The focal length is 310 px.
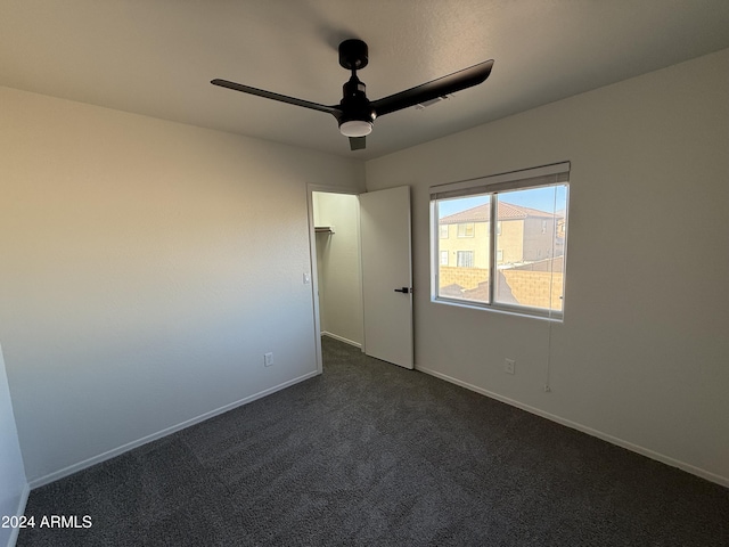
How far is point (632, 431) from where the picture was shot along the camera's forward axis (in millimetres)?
2074

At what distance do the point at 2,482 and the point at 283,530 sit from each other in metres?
1.41

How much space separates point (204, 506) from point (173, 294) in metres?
1.47

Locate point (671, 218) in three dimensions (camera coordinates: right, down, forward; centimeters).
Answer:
(185, -33, 184)

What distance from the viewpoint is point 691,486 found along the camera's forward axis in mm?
1782

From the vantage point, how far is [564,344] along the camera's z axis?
2334 millimetres

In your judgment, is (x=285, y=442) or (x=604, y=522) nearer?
(x=604, y=522)

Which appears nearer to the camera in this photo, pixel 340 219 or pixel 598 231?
pixel 598 231

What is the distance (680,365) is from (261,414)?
303 centimetres

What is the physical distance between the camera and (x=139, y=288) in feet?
7.40

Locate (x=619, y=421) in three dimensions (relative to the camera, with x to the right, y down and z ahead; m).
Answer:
(1.77, 1.03, 2.12)

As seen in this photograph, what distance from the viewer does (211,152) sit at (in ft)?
8.36

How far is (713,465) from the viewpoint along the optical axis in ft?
5.94

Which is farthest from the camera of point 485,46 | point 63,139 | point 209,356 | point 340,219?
point 340,219

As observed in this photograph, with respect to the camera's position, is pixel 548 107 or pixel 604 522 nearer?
pixel 604 522

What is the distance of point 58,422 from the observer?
200 cm

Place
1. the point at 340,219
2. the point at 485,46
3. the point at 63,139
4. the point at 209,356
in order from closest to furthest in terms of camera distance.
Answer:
1. the point at 485,46
2. the point at 63,139
3. the point at 209,356
4. the point at 340,219

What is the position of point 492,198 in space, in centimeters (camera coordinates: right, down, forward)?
(113, -66, 270)

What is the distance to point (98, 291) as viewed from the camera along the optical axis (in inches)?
82.7

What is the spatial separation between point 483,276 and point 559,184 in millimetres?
965

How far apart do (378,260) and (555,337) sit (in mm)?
1912

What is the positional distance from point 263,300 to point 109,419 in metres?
1.38

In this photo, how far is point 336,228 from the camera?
4363mm
